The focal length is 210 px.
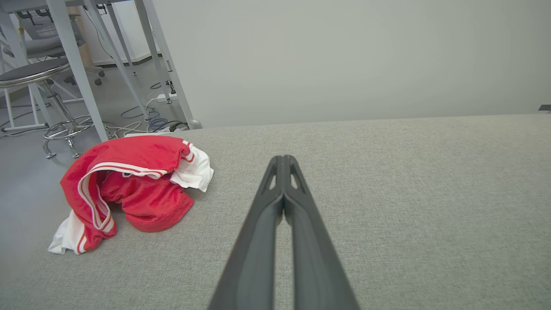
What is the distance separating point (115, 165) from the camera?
9.86 inches

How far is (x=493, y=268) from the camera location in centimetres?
19.3

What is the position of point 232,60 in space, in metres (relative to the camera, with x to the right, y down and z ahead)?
(-0.125, -0.258, 0.619)

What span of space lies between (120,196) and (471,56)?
83.1cm

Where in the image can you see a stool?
[34,70]

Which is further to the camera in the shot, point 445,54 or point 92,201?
point 445,54

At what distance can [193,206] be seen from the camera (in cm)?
29.1

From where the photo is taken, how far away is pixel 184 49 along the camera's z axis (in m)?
0.613

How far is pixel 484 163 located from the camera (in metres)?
0.303

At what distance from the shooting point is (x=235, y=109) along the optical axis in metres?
0.721

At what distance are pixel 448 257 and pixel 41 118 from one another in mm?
2270

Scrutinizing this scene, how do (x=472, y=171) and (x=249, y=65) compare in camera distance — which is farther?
(x=249, y=65)

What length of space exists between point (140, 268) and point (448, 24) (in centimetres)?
77.9

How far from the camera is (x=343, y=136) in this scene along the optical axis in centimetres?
39.9

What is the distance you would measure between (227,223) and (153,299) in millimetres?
103

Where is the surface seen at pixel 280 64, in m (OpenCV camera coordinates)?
(0.016, -0.243, 0.609)

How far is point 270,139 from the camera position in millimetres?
409

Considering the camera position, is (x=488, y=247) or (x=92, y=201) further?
(x=92, y=201)
